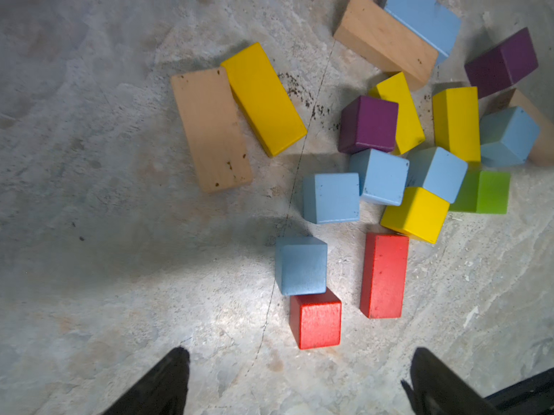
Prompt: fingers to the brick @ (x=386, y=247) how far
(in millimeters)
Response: 112 millimeters.

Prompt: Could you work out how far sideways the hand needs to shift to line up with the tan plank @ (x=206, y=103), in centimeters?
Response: 5.0 centimeters left.

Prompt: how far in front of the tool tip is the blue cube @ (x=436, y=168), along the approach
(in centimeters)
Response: 10.2 centimeters.

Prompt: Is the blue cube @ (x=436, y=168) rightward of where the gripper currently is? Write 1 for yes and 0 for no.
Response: 1

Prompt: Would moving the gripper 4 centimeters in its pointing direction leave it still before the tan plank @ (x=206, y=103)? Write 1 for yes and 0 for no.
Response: 1

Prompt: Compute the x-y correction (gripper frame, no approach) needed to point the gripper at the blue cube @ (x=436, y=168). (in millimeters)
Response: 95 millimeters right and 42 millimeters up.

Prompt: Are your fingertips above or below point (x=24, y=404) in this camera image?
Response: Above.

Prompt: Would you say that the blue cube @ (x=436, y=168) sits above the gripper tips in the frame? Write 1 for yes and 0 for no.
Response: 1.

